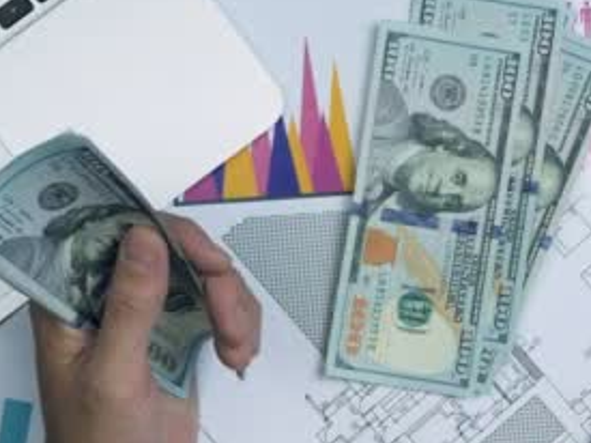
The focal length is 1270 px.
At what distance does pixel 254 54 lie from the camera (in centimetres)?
68

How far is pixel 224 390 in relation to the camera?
26.7 inches

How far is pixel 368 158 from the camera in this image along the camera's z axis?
0.68 meters

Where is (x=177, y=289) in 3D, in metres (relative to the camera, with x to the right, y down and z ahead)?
(-0.06, 0.03, 0.64)

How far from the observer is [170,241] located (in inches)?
23.7

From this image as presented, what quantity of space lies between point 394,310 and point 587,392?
0.37ft

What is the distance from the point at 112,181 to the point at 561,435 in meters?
0.28

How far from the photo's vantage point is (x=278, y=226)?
685mm

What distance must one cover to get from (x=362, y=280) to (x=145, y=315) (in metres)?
0.14

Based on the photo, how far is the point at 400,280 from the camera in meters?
0.68

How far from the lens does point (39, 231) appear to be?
22.5 inches

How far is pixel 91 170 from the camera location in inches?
22.3

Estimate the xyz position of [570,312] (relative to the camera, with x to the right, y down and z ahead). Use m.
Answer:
(0.15, 0.05, 0.67)

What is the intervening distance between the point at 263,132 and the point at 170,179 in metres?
0.05

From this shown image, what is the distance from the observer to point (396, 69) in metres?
0.69

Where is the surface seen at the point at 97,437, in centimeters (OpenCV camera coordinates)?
(-9, 10, 62)

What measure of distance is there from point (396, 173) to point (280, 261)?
8 centimetres

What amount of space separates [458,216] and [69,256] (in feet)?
0.69
